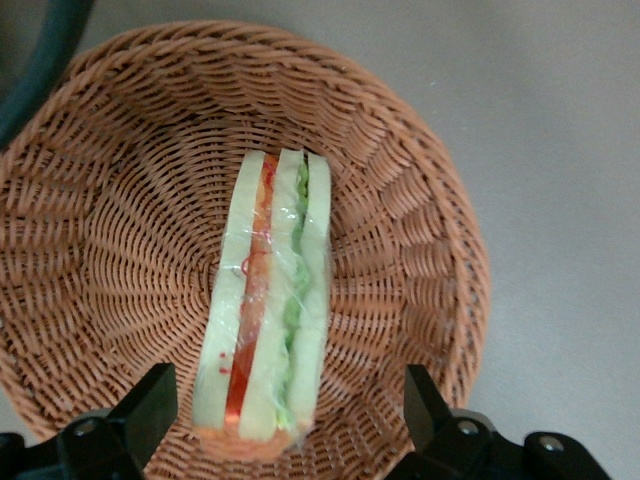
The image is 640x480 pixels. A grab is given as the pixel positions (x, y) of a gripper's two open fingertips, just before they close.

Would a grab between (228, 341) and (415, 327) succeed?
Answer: No

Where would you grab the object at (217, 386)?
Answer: [[194, 322], [344, 355]]

